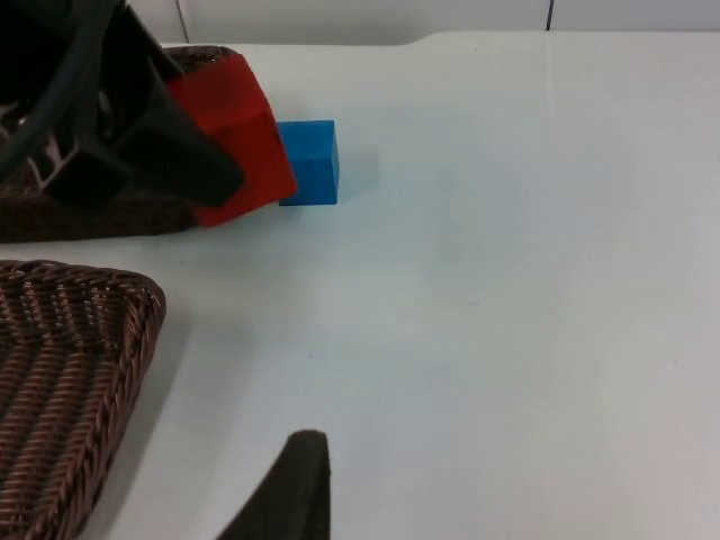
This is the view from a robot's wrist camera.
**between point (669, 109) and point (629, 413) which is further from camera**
point (669, 109)

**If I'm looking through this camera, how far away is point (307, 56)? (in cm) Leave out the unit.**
72.0

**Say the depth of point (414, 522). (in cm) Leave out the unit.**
39.3

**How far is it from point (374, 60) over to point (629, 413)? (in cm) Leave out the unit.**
44.7

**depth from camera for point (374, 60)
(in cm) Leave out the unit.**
71.0

